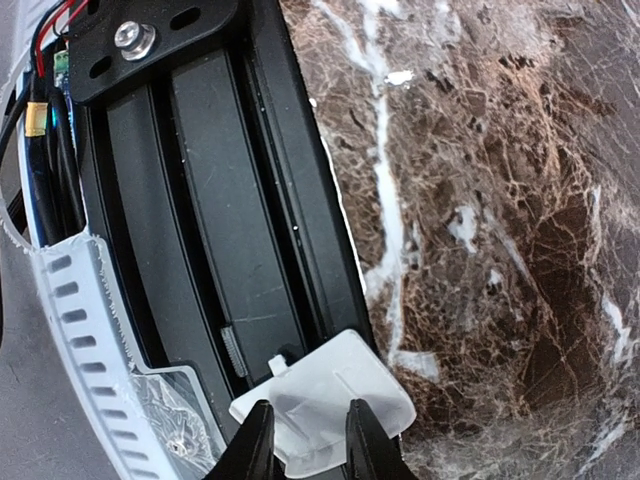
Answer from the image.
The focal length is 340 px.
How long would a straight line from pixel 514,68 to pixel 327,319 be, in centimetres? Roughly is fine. 9 cm
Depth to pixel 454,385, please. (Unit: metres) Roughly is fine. Approximately 0.09 m.
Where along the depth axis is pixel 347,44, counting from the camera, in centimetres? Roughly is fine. That's 9 cm.
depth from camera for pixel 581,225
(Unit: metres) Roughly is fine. That's 0.08 m.
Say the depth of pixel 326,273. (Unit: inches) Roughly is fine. Somewhere near 4 in.
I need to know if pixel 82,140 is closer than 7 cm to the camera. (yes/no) no
